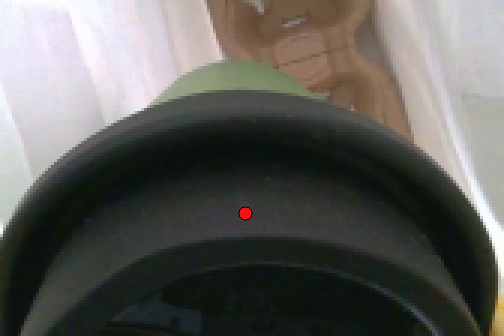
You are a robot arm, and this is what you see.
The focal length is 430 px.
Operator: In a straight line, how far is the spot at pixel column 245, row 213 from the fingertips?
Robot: 2.0 in
